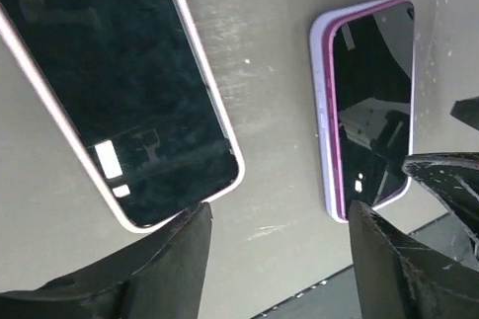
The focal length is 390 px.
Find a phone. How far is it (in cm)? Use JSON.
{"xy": [85, 3], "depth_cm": 16.3}
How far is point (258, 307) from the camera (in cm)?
29.8
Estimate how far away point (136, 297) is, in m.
0.076
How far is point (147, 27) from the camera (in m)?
0.177
